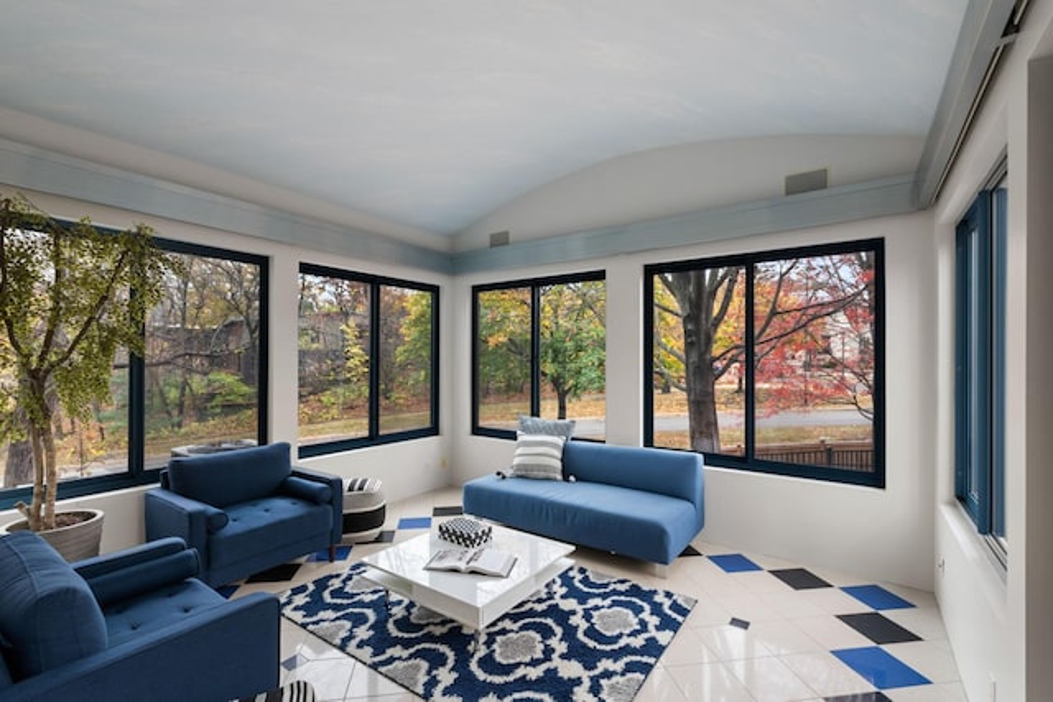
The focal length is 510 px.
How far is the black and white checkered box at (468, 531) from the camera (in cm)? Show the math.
Endpoints: (437, 527), (492, 535)
True size ≈ 33.0 cm
Size in the image = √((492 − 437)² + (535 − 527)²) = 56 px
Depth = focal length × true size ÷ size in the image = 510 × 33.0 ÷ 56 = 300.5 cm
